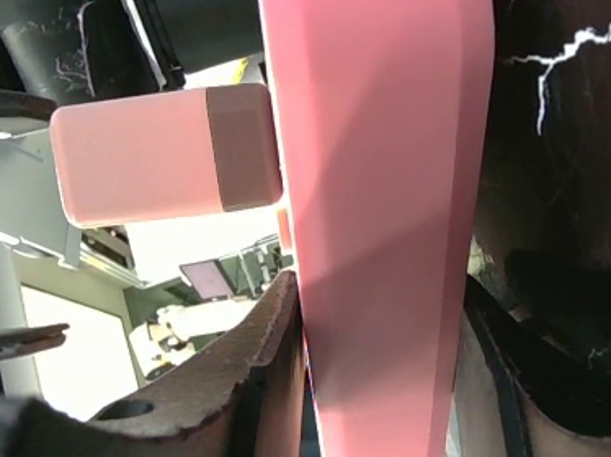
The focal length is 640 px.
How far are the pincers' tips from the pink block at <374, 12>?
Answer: approx. 8.1 centimeters
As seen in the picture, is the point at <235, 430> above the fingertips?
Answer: no
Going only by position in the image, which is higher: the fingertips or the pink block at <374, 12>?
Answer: the pink block at <374, 12>
